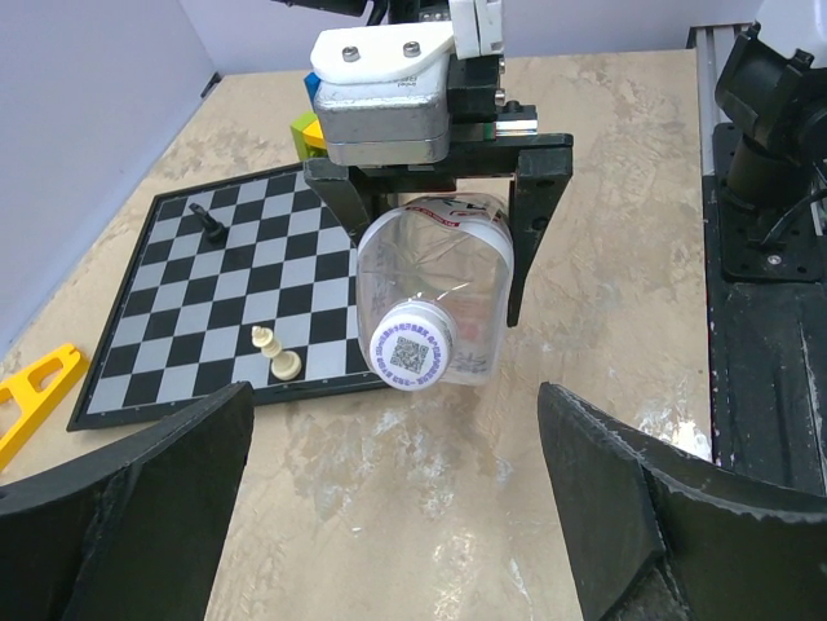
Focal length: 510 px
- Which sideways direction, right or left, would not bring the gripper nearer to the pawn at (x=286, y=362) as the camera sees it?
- right
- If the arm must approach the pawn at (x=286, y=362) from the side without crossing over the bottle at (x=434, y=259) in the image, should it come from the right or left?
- left
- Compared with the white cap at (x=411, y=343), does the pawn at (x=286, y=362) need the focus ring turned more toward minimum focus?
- no
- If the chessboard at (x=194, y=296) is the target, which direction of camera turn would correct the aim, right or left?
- left
